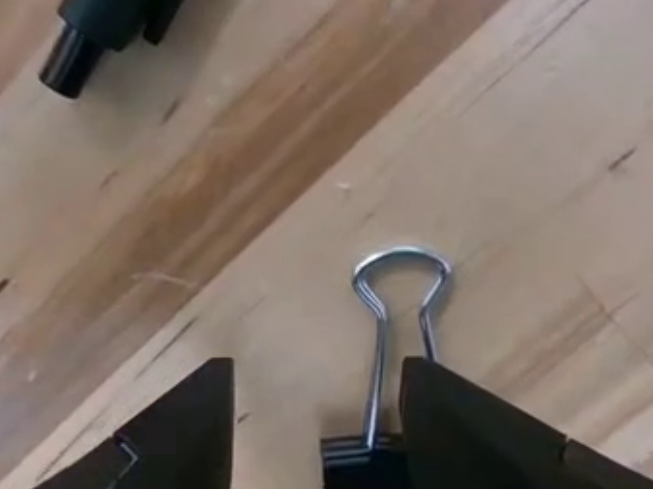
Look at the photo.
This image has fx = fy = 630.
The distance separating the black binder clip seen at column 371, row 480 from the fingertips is 2 centimetres.
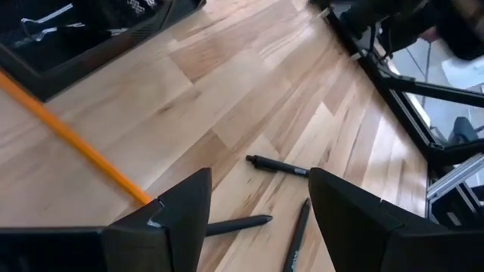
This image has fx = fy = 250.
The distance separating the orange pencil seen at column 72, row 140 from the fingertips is 15 centimetres.
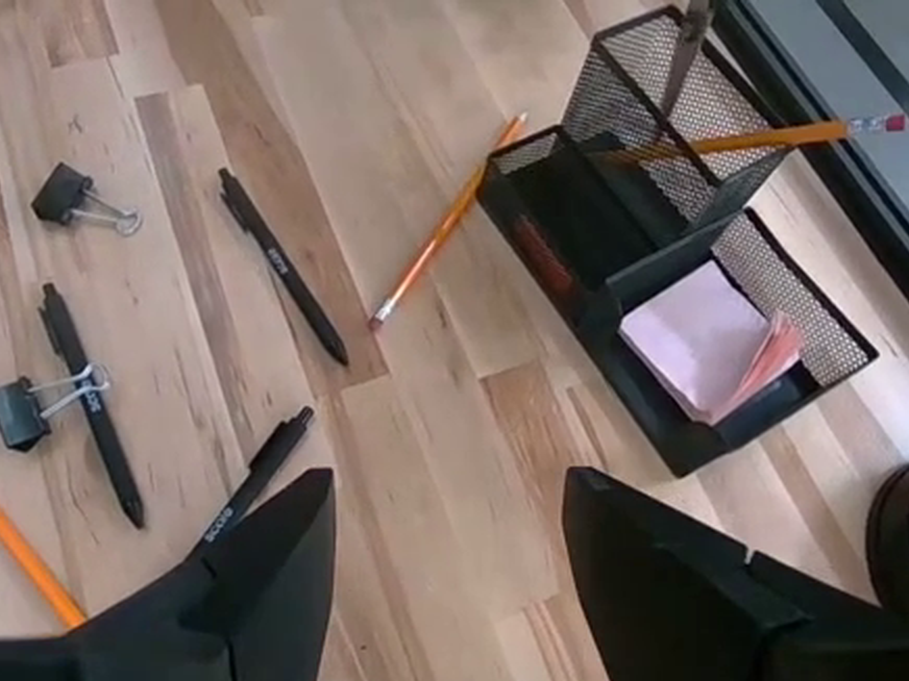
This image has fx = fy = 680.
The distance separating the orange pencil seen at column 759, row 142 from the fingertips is 28 centimetres.
